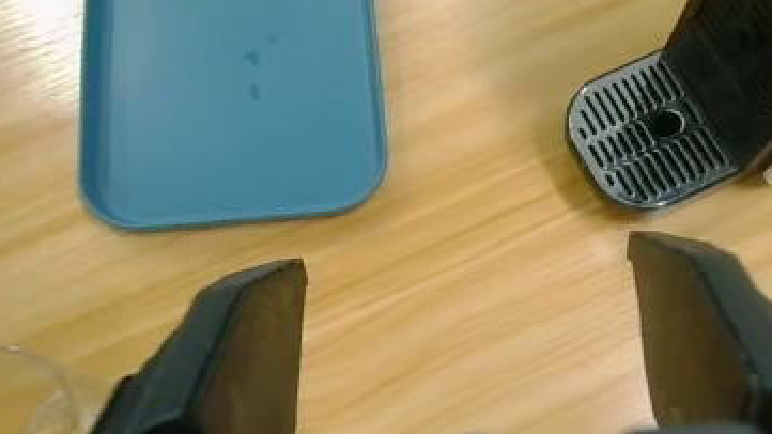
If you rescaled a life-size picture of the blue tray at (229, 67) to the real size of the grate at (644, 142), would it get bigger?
No

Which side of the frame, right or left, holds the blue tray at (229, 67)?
Left

